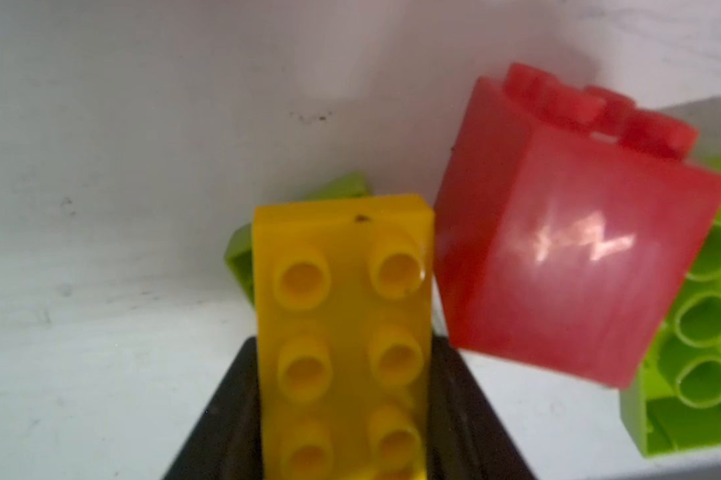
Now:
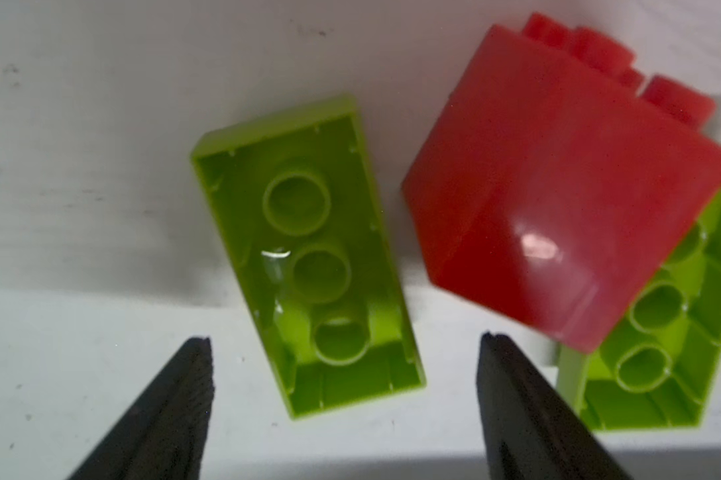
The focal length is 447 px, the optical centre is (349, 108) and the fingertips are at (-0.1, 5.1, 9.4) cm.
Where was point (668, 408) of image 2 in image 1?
out of view
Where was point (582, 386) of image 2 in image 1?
[642, 408]
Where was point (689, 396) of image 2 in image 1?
out of view
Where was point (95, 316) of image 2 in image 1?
[171, 401]
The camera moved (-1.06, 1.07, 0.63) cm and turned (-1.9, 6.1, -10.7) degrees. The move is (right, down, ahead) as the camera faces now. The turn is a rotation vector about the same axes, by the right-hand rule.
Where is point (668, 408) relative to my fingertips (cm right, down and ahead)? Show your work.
Same point in image 1: out of view, so can't triangulate
Depth by eye ≈ 10.7 cm
Right of the camera ≈ 7.7 cm
Down from the camera ≈ 6.8 cm
Offset = (right, down, depth) − fingertips = (7.7, 6.8, 10.7) − (-0.1, 5.1, 9.4) = (7.8, 1.7, 1.3) cm
Would the fingertips close on that exact spot? no
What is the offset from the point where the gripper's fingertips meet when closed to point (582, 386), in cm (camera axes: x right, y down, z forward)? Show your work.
Same point in image 1: (642, 408)
Lens distortion: small
Corrected for the turn = (642, 408) rotated by (1.9, -6.1, 10.7) degrees = (520, 413)
Parallax in x = 520 − 582 = -62 px
Pixels from centre = 520 − 349 = 171 px
Depth = (focal length × move right − pixels from centre × move ahead) / parallax = (447 × (-1.06) − 171 × 0.63) / (-62) = (-473.82 − 107.73) / (-62) = -581.55 / (-62) = 9.4 cm
Right of the camera ≈ 4.9 cm
Down from the camera ≈ 5.5 cm
Offset = (right, down, depth) − fingertips = (4.9, 5.5, 9.4) − (-0.1, 5.1, 9.4) = (5.0, 0.4, 0.0) cm
Would the fingertips close on that exact spot? maybe
